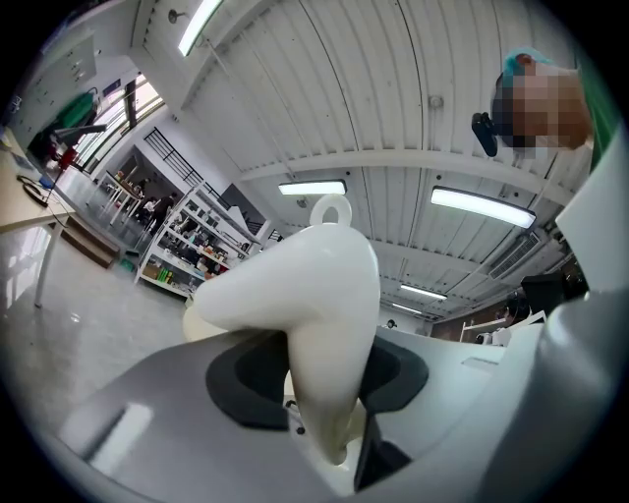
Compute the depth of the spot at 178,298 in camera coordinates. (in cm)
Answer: 208.8
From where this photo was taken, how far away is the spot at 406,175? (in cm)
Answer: 153.3
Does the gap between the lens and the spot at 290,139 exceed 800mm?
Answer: yep
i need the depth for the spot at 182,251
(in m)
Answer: 3.852
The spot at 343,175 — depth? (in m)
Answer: 2.008
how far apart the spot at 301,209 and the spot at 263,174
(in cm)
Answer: 120.7
